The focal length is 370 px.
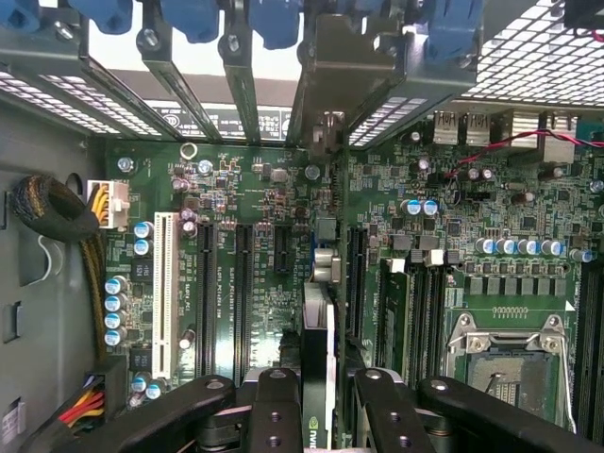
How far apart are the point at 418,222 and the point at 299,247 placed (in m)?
0.07

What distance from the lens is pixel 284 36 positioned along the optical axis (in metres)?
0.09

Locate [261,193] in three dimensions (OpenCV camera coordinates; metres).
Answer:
(-0.022, -0.020, 0.204)

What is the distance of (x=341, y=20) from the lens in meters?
0.09

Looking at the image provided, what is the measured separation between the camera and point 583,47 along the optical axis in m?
0.12

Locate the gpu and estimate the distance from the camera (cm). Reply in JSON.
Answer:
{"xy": [317, 340], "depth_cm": 12.5}

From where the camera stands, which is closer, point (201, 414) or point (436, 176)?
point (201, 414)

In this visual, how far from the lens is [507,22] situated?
0.340 feet

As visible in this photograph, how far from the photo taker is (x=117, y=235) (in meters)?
0.20

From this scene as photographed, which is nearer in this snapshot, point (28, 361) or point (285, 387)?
point (285, 387)

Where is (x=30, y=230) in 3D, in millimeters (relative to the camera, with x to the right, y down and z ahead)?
(-109, 0, 148)

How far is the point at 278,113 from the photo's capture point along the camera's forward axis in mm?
143

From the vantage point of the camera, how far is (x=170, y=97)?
12.6 centimetres

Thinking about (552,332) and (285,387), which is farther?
(552,332)

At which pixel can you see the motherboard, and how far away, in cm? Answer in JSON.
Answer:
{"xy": [254, 190], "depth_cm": 20.4}

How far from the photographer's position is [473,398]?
9.2 cm

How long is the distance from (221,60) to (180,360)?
162 mm

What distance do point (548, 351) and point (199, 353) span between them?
20.4cm

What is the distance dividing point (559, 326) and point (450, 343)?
0.07m
